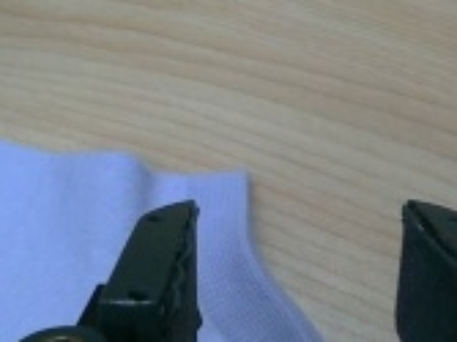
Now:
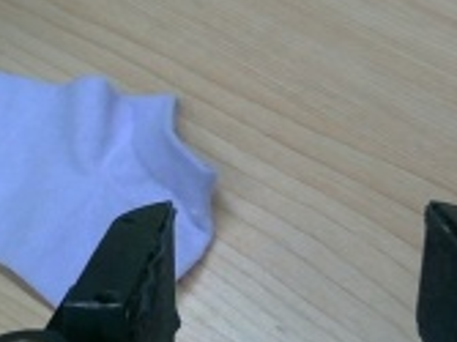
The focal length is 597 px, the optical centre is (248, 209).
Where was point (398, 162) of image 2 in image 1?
out of view
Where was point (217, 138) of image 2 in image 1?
out of view
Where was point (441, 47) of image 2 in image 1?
out of view
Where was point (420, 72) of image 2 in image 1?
out of view
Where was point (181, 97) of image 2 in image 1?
out of view
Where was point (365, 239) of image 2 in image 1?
out of view
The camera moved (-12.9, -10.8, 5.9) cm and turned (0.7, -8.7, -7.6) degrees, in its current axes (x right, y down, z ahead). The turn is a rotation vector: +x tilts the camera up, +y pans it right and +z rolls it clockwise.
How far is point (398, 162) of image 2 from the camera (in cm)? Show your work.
Match in image 1: out of view, so can't triangulate
Estimated depth: about 20.7 cm
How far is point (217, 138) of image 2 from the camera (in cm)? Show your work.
Match in image 1: out of view, so can't triangulate
Estimated depth: about 22.6 cm
